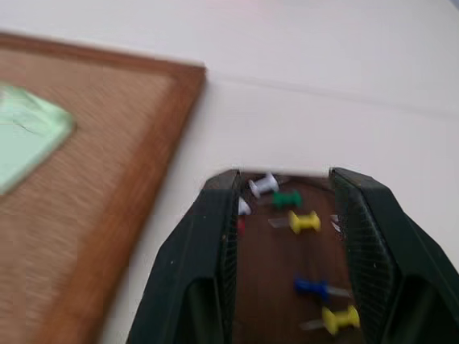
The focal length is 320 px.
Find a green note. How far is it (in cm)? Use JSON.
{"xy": [35, 126], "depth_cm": 17.0}
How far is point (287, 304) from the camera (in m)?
0.13
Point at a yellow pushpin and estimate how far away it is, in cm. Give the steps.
Position in the image: (298, 222)
Endpoints: (269, 222), (320, 222)
Span in pixels = 320 - 269 = 51 px
Physical span ≈ 2.5 cm
Depth = focal length × physical span / span in pixels = 320 × 2.5 / 51 = 15.7 cm
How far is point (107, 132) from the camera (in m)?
0.17
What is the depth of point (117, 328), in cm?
12.0
